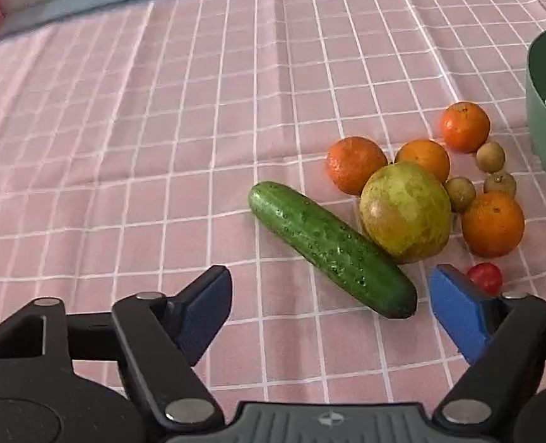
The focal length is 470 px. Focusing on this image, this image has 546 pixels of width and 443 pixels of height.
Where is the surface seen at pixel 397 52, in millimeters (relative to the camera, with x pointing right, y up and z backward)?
(133, 181, -473)

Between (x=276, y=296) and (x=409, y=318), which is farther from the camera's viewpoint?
(x=276, y=296)

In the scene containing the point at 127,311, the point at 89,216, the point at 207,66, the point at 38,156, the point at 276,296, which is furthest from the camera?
the point at 207,66

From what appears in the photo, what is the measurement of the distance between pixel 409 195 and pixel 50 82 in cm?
48.3

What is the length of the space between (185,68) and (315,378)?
1.218ft

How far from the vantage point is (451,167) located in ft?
1.22

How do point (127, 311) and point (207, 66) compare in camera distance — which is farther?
point (207, 66)

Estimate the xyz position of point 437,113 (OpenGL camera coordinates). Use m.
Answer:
(0.151, 0.098, -0.409)

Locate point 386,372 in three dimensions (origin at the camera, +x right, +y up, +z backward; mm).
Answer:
(70, -98, -287)

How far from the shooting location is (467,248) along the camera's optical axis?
327mm

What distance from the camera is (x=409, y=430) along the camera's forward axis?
0.06 m

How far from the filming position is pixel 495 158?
0.35 m

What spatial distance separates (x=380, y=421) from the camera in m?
0.06

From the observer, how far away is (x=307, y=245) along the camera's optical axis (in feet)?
1.05

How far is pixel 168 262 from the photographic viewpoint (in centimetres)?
36.2

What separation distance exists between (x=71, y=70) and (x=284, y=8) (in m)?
0.29

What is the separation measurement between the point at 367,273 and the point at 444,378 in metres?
0.09

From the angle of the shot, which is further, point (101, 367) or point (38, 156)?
point (38, 156)

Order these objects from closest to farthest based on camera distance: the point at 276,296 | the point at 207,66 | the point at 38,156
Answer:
the point at 276,296 < the point at 38,156 < the point at 207,66

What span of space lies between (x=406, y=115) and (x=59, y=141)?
0.36m

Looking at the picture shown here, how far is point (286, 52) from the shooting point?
498mm

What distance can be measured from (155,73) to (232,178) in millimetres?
202

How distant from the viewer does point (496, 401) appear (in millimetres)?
62
